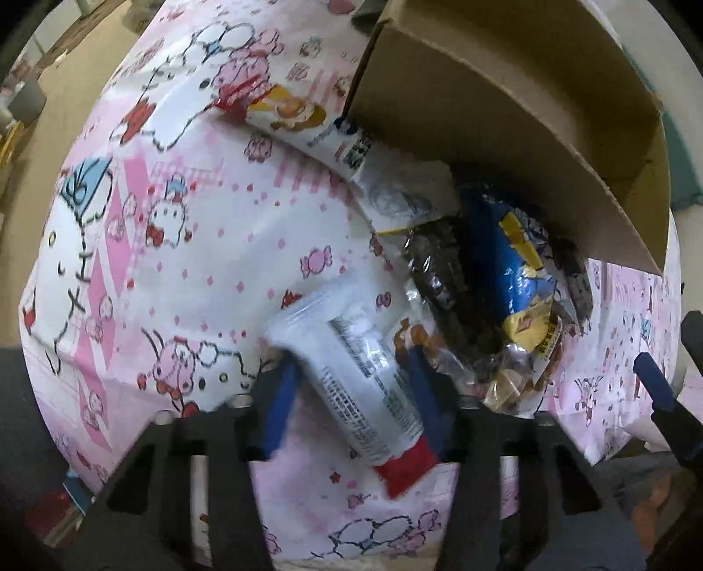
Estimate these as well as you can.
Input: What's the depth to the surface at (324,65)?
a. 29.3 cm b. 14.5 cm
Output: b
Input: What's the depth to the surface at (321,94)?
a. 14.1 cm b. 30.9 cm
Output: a
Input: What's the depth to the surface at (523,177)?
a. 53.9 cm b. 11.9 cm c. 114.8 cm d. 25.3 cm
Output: b
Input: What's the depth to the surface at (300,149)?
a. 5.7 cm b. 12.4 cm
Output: b
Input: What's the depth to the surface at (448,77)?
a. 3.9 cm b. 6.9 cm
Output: b
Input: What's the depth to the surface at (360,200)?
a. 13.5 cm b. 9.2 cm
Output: a
